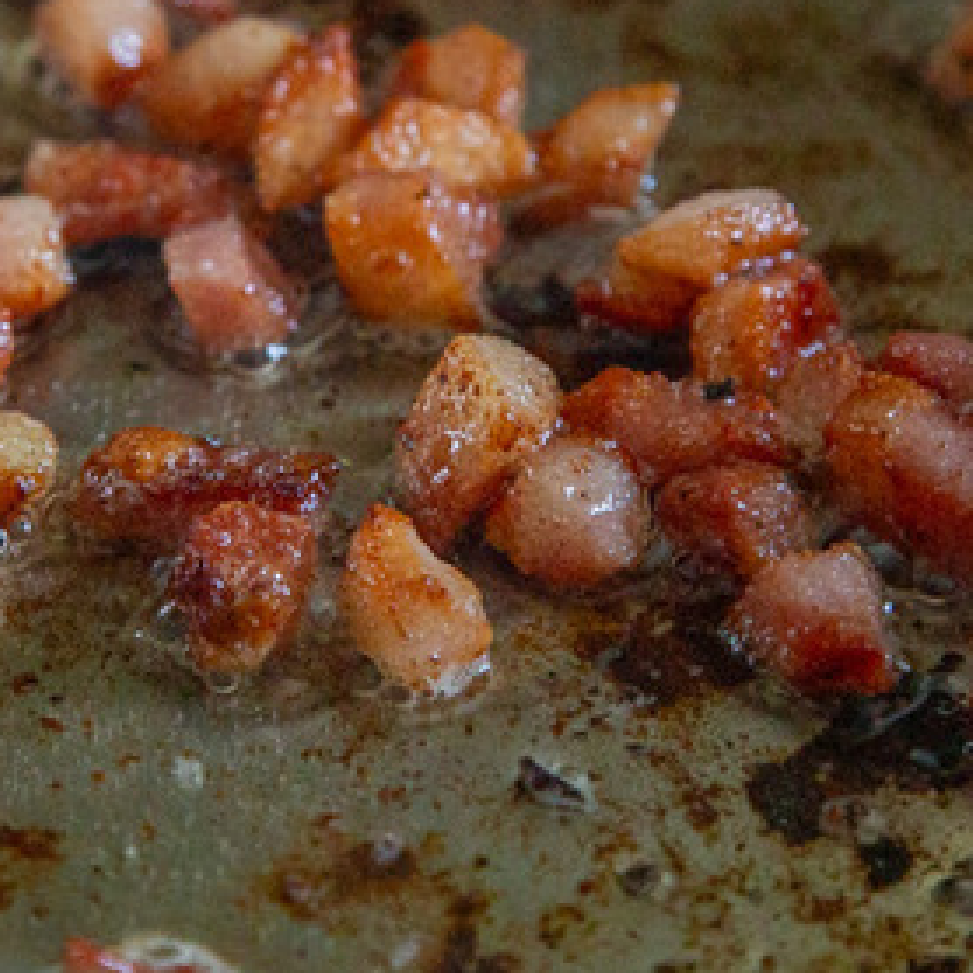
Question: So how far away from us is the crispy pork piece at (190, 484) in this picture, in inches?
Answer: 10.0 inches.

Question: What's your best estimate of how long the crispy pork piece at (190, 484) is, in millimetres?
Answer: 18 millimetres.

